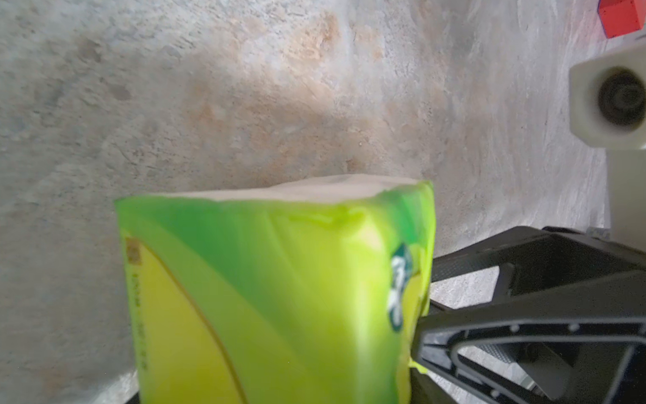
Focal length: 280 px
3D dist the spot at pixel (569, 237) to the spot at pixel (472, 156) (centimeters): 9
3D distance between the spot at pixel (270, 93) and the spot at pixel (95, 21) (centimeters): 6
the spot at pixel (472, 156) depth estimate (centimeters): 23
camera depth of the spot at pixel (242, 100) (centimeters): 12
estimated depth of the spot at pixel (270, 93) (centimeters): 12
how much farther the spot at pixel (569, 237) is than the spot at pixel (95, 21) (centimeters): 7
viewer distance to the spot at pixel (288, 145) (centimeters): 13
